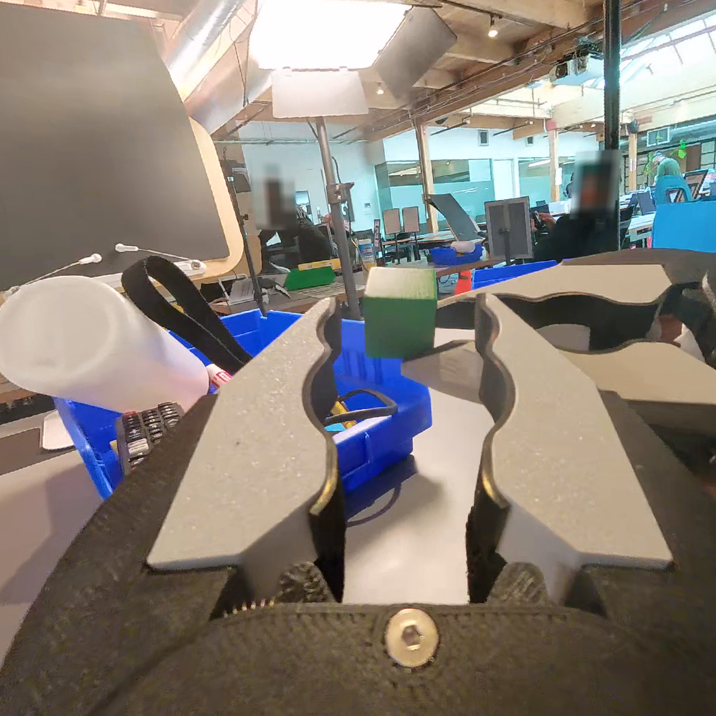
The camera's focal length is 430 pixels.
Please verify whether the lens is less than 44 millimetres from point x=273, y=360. No.
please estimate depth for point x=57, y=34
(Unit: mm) 636 millimetres.
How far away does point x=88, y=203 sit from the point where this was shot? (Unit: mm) 593 millimetres.
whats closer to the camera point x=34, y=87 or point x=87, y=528 Point x=87, y=528.
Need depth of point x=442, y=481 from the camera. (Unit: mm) 308 millimetres.
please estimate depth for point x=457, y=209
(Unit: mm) 3113 millimetres.
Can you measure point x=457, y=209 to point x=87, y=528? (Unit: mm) 3342 millimetres.
